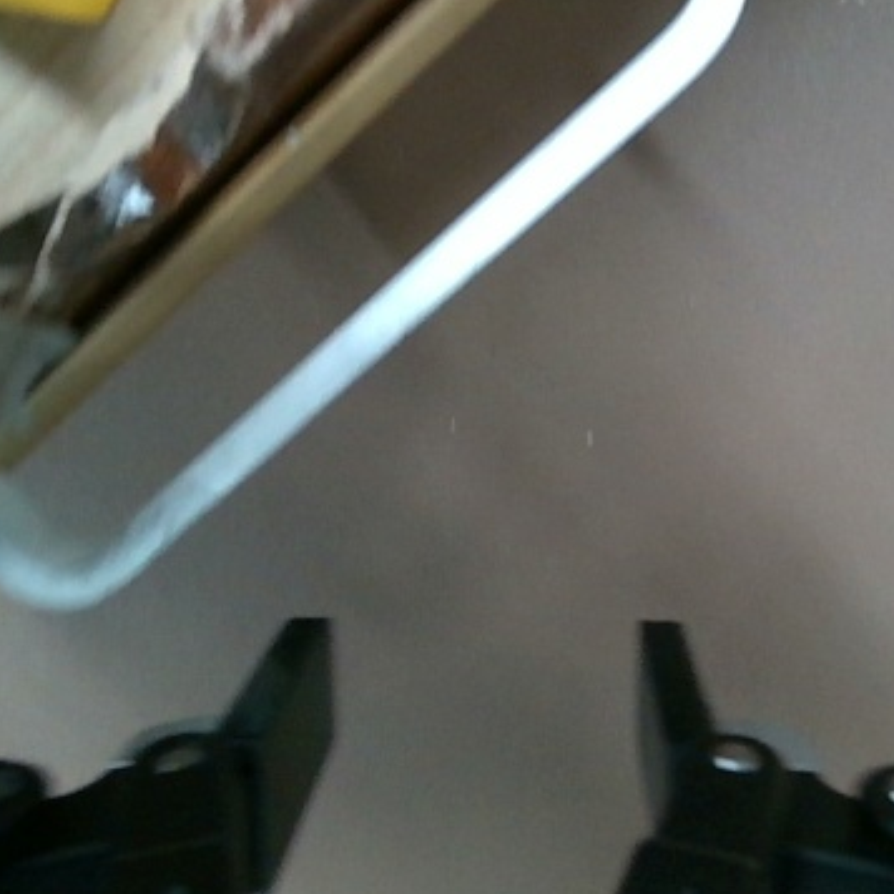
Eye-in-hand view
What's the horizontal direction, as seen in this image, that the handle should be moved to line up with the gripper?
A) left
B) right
B
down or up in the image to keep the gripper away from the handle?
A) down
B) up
A
